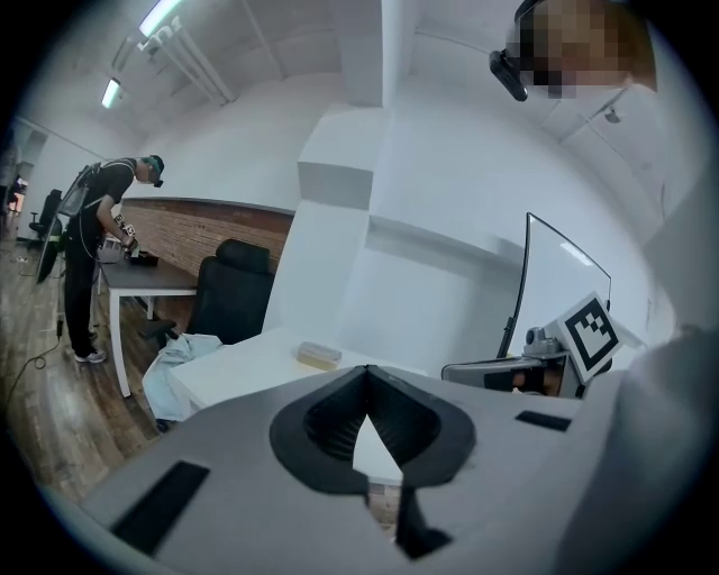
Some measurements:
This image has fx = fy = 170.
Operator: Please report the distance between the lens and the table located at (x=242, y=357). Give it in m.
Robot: That's 0.457 meters.
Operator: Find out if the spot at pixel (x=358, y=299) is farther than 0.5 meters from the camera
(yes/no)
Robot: Yes
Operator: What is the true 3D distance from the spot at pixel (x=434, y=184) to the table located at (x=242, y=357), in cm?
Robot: I get 120.0 centimeters.
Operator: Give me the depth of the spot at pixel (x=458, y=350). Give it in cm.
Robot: About 94.2 centimeters.
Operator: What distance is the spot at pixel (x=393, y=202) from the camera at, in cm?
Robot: Depth: 85.6 centimeters.
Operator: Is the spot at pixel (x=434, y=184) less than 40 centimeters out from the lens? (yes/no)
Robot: No
